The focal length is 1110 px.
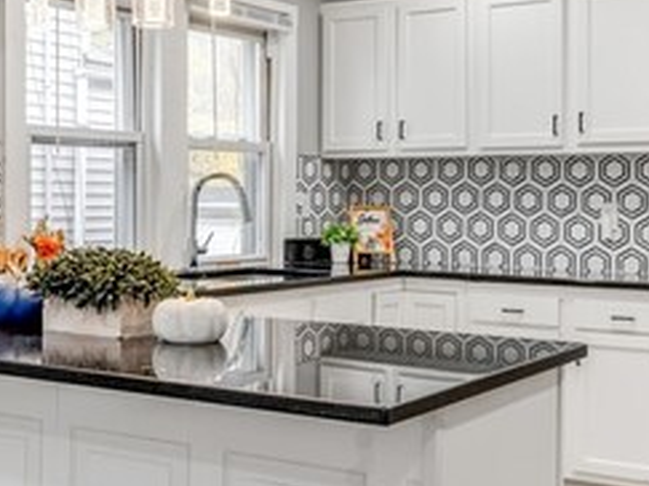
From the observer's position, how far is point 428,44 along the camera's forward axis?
521 centimetres

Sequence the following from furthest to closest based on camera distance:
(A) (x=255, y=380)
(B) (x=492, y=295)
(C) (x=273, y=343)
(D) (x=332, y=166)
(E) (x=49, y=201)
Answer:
(D) (x=332, y=166) > (B) (x=492, y=295) > (E) (x=49, y=201) > (C) (x=273, y=343) > (A) (x=255, y=380)

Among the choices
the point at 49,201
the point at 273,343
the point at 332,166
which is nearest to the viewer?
the point at 273,343

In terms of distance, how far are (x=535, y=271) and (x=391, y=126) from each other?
3.22 ft

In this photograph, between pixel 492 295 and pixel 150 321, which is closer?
pixel 150 321

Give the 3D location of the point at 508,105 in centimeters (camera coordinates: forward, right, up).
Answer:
(502, 84, 63)

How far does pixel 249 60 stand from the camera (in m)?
5.20

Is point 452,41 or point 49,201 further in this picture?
point 452,41

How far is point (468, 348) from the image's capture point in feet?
7.70

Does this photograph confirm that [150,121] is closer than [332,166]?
Yes

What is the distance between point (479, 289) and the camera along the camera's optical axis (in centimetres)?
490

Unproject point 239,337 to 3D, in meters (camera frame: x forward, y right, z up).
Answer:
(2.46, -0.19, -0.21)

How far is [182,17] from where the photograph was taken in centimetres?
467

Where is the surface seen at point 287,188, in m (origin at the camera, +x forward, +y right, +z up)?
(5.31, -0.18, 0.27)

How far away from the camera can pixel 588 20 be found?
4.79 meters

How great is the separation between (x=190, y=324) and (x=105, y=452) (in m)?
0.32

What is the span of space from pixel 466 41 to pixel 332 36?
2.35ft

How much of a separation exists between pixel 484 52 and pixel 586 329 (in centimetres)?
135

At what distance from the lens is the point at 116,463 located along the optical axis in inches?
91.9

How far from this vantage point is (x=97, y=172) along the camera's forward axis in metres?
4.36

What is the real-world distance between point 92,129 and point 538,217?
2235 mm

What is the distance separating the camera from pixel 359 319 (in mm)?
4883

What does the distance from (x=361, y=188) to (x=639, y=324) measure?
1.81 metres
